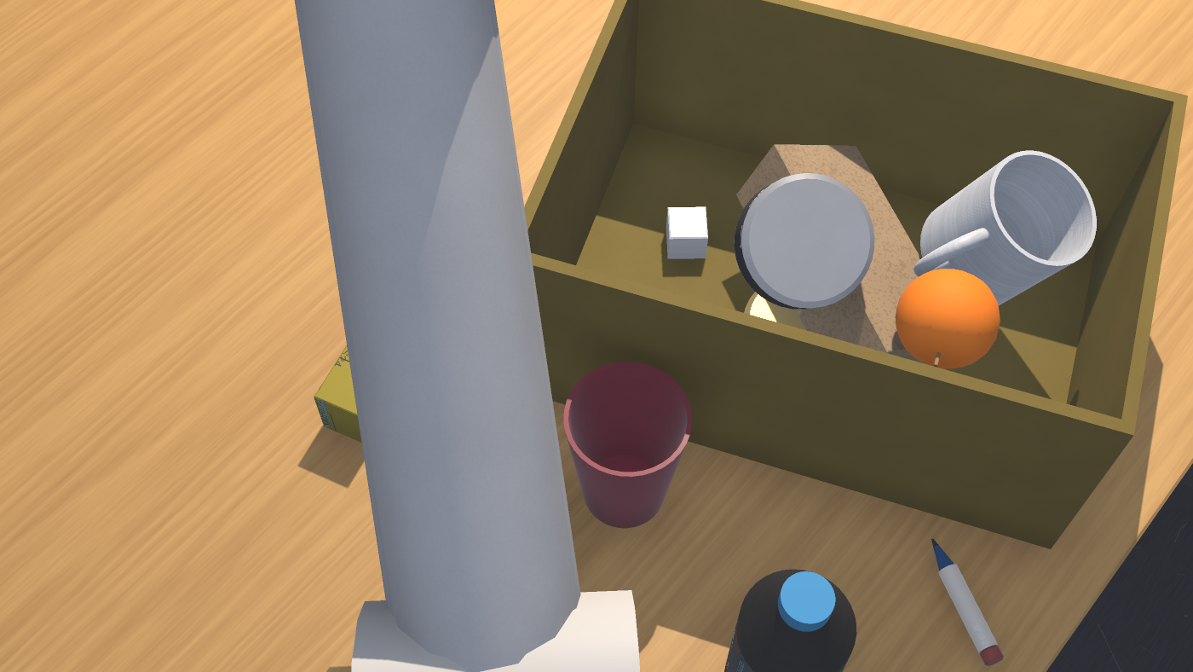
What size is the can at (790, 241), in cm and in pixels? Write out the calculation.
Physical size ~ 8.7 cm
Edge pixels: (734, 241), (873, 241)
Size in the image = 873 - 734 = 139 px
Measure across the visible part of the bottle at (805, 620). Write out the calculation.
Physical size ~ 6.7 cm
Edge pixels: (737, 620), (855, 620)
Size in the image = 855 - 737 = 118 px
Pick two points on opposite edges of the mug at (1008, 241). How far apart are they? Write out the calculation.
Physical size ~ 7.7 cm
Edge pixels: (968, 185), (1038, 282)
Size in the image = sqrt((1038 - 968)**2 + (282 - 185)**2) = 120 px
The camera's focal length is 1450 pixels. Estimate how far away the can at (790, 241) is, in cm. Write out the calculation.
Distance = focal length * physical size / size in the image = 1450 * 8.7 / 139 = 90.8 cm
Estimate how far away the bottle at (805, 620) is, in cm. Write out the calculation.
Distance = focal length * physical size / size in the image = 1450 * 6.7 / 118 = 82.3 cm
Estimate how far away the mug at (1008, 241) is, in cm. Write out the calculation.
Distance = focal length * physical size / size in the image = 1450 * 7.7 / 120 = 93.0 cm
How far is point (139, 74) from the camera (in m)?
1.166
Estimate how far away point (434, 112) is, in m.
0.430
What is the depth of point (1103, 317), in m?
0.970
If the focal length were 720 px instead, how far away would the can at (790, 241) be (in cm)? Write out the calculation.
Distance = focal length * physical size / size in the image = 720 * 8.7 / 139 = 45.1 cm
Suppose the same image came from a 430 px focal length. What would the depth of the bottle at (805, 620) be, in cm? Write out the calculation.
Distance = focal length * physical size / size in the image = 430 * 6.7 / 118 = 24.4 cm
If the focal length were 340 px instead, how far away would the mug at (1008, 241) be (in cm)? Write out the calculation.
Distance = focal length * physical size / size in the image = 340 * 7.7 / 120 = 21.8 cm
